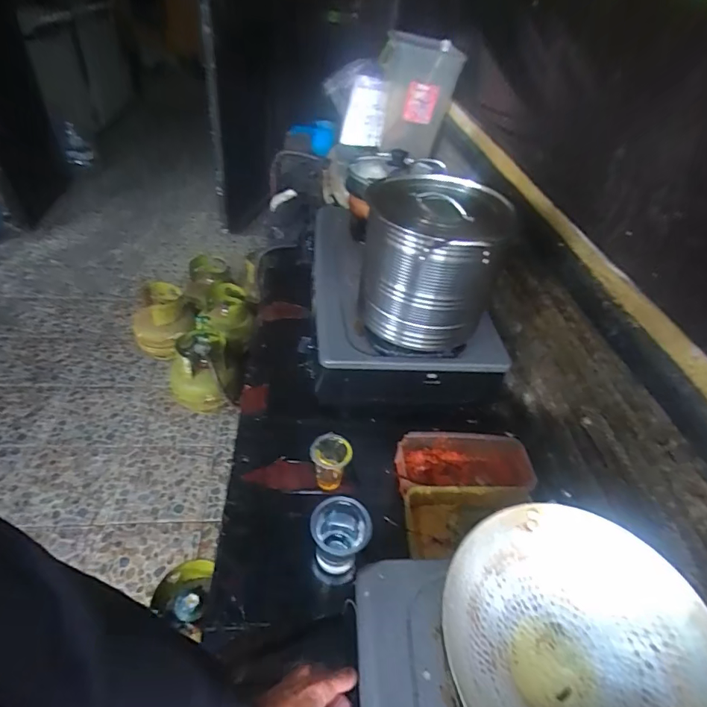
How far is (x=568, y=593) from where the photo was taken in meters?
0.533

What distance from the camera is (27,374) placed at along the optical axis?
1.757m

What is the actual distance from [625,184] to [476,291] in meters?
0.356

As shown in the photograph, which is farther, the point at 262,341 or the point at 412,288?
the point at 262,341

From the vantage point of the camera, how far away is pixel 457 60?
1486mm

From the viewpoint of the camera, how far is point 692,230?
0.637 metres

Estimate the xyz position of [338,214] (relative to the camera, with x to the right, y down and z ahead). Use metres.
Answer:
(-0.046, -0.443, 1.398)

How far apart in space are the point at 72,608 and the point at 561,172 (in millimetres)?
1194

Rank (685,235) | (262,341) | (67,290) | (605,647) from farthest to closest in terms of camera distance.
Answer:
1. (67,290)
2. (262,341)
3. (685,235)
4. (605,647)

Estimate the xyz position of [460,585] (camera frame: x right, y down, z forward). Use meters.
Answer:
(0.121, 0.263, 0.498)

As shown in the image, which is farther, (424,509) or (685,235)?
(424,509)

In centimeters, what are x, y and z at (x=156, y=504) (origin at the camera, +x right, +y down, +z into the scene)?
(-63.8, 49.0, 142.5)

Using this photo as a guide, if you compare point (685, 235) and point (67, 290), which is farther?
point (67, 290)

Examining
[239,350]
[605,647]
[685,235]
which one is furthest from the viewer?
[239,350]

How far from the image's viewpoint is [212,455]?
61.89 inches

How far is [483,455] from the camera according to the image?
0.905m

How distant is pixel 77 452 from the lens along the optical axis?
1.539m

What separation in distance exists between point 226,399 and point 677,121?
4.751 ft

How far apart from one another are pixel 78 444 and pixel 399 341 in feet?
4.309

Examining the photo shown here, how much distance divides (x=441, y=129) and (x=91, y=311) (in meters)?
1.762

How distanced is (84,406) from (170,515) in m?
0.614

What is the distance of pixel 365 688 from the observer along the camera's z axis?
491mm

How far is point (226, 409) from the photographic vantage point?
67.20 inches
